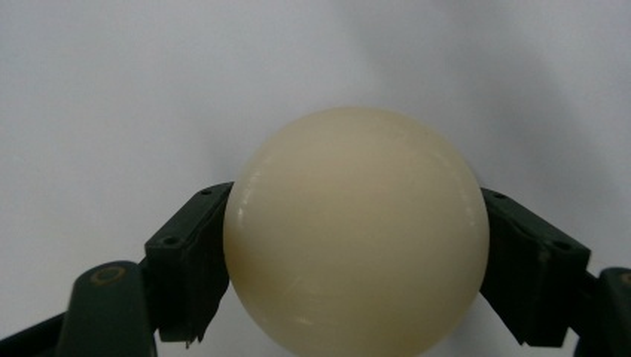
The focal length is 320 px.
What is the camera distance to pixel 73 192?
11.2cm

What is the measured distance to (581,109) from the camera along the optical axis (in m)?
0.10

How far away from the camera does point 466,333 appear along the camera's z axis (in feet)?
0.36

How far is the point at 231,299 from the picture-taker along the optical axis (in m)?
0.11

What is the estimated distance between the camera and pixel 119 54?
0.11 m

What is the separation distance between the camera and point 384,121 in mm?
78

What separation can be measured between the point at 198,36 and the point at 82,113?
0.159ft

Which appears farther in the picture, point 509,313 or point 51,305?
point 51,305

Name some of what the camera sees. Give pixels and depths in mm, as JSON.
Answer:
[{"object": "cream ball", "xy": [357, 231], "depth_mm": 74}]

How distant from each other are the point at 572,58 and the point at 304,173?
0.318ft

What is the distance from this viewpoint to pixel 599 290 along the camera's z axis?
0.201 ft

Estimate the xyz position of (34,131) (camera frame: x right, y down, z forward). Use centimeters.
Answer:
(-9.7, -1.6, 11.2)

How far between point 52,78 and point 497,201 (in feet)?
0.48

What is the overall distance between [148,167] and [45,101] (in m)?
0.04

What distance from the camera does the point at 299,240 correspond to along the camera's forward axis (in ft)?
0.25

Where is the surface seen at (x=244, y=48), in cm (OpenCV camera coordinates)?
(-2.3, -4.3, 10.6)

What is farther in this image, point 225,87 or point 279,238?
point 225,87
